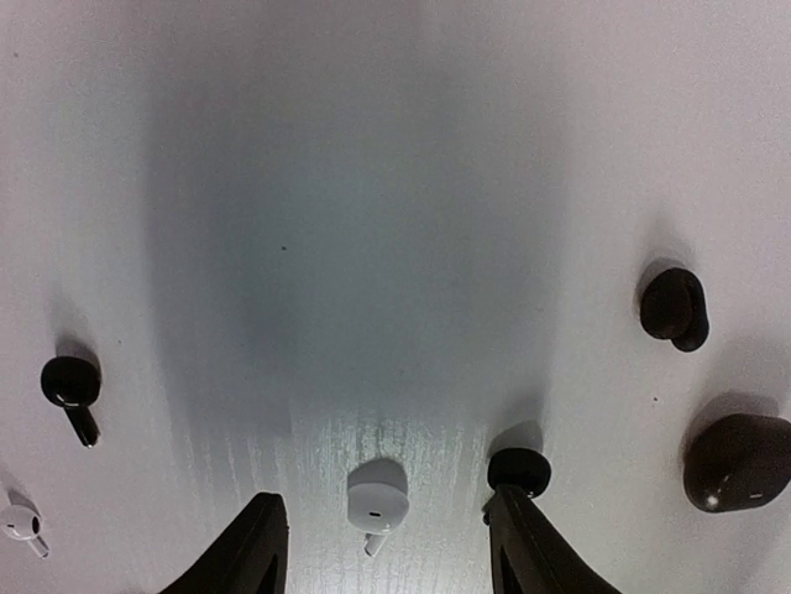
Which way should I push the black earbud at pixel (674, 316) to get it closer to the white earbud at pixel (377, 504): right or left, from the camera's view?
Left
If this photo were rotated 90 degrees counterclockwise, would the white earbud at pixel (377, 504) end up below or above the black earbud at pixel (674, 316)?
Below
